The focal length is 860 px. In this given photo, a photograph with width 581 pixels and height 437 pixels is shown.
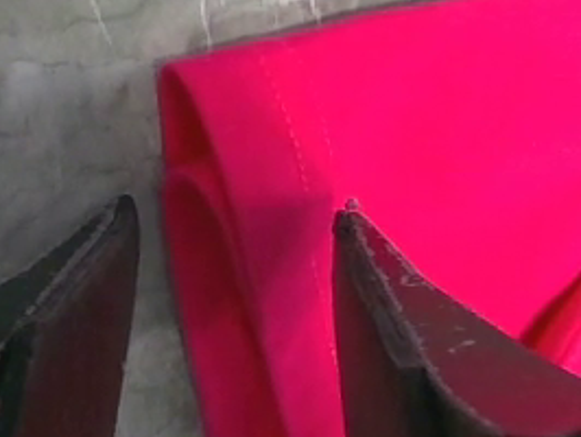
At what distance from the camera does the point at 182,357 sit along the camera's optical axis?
0.561 ft

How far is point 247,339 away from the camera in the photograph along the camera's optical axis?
0.169 meters

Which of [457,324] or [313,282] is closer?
[457,324]

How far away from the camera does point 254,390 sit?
0.569 ft

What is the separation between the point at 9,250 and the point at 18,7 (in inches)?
1.61

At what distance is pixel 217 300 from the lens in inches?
6.49

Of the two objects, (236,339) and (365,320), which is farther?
(236,339)

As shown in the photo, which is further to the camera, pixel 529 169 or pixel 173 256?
pixel 529 169

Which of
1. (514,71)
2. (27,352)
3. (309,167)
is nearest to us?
(27,352)

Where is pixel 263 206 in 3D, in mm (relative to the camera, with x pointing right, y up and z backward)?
(-5, 2, -152)

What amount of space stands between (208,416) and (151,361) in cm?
1.7

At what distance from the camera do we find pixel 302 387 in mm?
169

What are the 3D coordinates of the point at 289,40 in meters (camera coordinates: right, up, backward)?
(0.000, 0.032, -0.151)

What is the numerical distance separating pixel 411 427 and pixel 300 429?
0.105 metres

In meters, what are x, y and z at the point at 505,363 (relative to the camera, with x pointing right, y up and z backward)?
(0.021, -0.014, -0.085)

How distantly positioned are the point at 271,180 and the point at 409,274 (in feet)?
0.147

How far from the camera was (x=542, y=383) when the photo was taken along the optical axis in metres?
0.079

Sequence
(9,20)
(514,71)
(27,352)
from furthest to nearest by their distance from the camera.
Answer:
(514,71) > (9,20) > (27,352)

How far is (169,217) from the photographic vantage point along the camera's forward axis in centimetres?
15.7

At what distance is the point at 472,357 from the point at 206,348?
0.292ft

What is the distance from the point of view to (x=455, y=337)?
3.64 inches

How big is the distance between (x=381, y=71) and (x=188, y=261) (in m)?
0.051

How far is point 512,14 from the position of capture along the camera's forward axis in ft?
0.573
